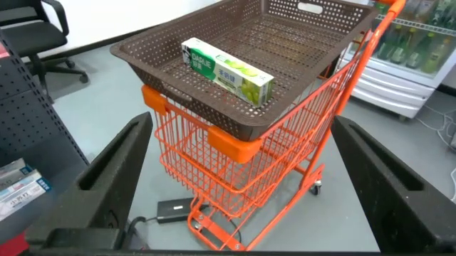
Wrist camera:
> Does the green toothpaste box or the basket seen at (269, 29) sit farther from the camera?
The basket
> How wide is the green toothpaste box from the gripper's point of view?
About 2.4 inches
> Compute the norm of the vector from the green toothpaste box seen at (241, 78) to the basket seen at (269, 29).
About 12.6 inches
